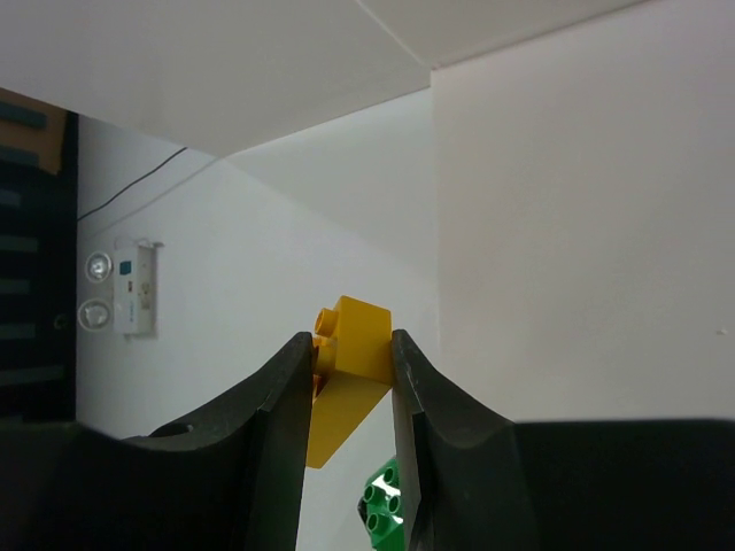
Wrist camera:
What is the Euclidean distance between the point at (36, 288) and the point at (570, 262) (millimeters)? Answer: 1896
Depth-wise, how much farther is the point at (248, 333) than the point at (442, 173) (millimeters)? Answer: 370
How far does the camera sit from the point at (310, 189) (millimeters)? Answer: 1051
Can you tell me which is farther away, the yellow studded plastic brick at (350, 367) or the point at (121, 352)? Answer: point at (121, 352)
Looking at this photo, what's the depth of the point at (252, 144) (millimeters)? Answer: 1180
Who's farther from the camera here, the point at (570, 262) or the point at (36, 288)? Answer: point at (36, 288)
